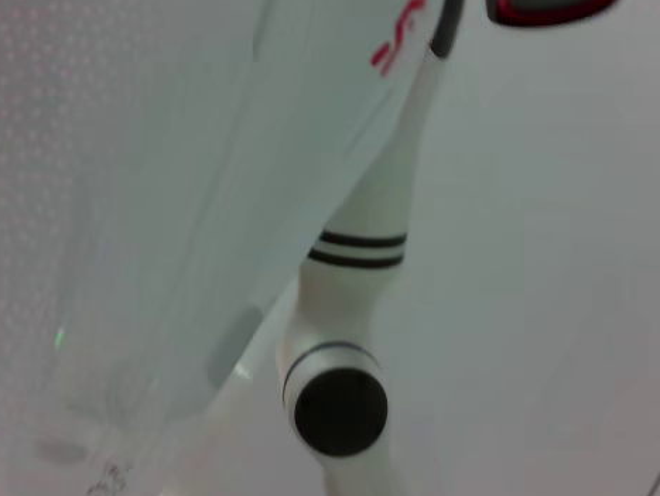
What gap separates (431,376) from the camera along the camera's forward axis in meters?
0.85

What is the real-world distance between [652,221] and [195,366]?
0.65m

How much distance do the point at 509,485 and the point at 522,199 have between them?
278 millimetres

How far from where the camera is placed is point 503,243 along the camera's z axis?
2.760ft

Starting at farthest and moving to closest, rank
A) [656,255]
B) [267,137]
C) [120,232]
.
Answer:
[656,255]
[267,137]
[120,232]

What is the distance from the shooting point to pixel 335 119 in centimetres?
25.8

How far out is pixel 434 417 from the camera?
33.44 inches

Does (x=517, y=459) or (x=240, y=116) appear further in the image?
(x=517, y=459)

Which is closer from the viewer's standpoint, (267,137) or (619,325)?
(267,137)

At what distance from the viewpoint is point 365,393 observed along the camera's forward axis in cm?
48.8

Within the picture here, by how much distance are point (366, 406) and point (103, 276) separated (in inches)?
12.41

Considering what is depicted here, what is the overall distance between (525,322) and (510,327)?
14 mm

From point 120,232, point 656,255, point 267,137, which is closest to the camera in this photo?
point 120,232

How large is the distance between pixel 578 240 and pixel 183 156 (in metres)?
0.69

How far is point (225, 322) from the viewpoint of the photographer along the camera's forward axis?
281mm

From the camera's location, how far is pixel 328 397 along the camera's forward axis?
48.7cm

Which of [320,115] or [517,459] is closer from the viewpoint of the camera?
[320,115]

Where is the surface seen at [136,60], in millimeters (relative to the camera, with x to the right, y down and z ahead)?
(-37, -36, 163)

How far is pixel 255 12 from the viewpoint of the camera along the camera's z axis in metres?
0.18

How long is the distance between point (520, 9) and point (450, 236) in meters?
0.55

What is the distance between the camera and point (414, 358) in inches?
33.63

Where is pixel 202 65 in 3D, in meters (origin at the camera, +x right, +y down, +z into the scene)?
(-0.027, -0.038, 0.180)

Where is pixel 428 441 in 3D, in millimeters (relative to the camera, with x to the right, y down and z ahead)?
(98, 191, 850)
